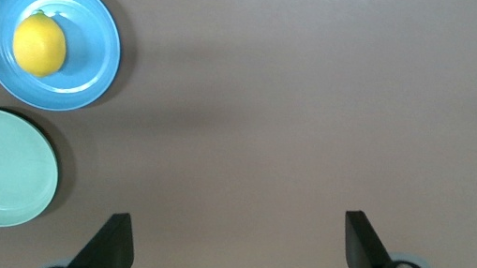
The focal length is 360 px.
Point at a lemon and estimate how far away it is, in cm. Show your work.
Location: (39, 40)
Edges: (19, 66), (58, 27)
Size in the image = √((58 - 19)² + (66 - 27)²) = 55 px
Actual size ≈ 7.4 cm
Depth = focal length × actual size / size in the image = 360 × 7.4 / 55 = 48.4 cm
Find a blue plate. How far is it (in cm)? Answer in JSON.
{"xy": [87, 73], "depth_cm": 54.3}
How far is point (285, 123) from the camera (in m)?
0.572
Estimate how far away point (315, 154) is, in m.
0.583
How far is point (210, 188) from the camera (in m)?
0.592
